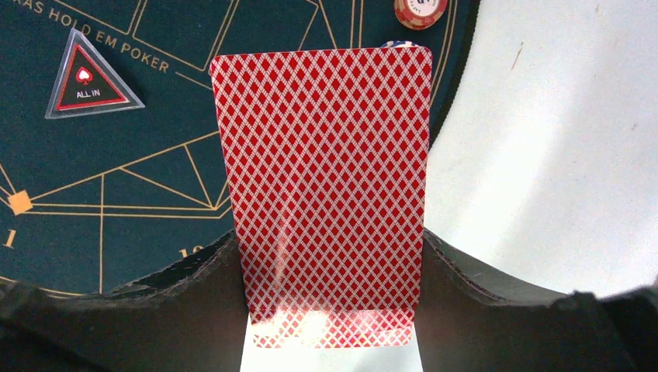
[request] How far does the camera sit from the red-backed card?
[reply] Approx. 97 mm.
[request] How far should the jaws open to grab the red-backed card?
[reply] Approx. 61 mm.
